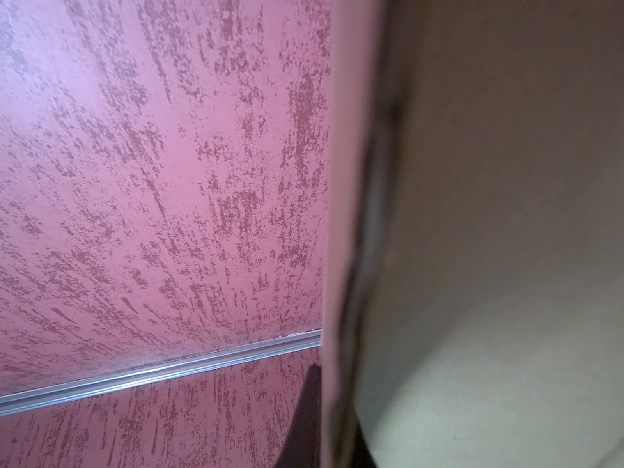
camera-to-pixel (20, 398) distance: 62cm
greater camera distance (pixel (56, 145), pixel (209, 206)): pixel (209, 206)
camera depth of pixel (155, 146): 24cm
closer to camera (pixel (317, 85) vs pixel (180, 42)): pixel (180, 42)
pixel (298, 208) observed depth: 36cm
